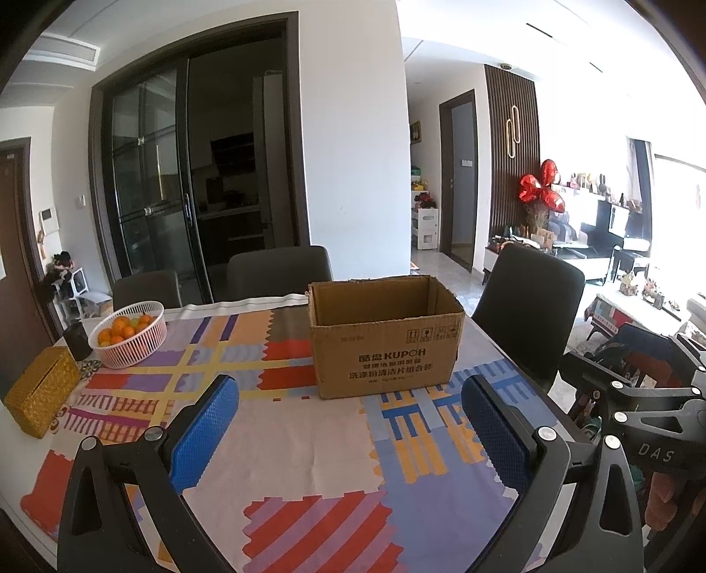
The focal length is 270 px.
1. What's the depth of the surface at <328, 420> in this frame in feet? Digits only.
1.3
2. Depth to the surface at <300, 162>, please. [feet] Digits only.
4.3
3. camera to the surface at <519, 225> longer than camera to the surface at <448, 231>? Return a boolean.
false
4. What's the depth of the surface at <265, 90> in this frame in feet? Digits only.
4.1
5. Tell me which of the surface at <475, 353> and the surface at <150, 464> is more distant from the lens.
surface at <475, 353>
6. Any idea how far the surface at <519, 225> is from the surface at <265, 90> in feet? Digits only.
8.5
